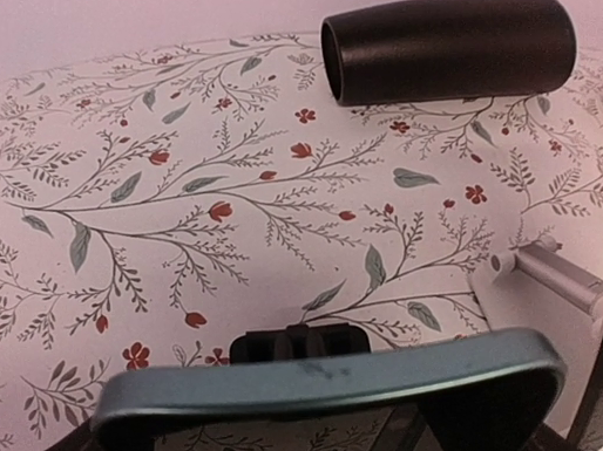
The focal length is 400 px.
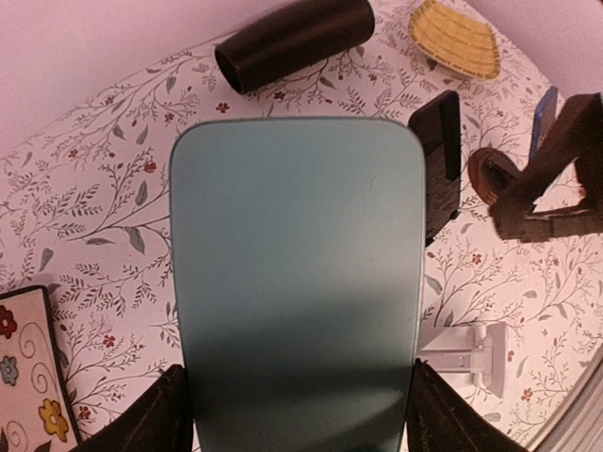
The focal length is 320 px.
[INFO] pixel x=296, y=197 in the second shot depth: 0.083 m
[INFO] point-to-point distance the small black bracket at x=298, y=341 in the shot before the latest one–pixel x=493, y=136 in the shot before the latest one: 0.230 m
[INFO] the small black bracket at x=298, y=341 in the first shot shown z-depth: 0.174 m
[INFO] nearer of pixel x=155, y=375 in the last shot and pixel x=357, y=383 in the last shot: pixel x=357, y=383 in the last shot
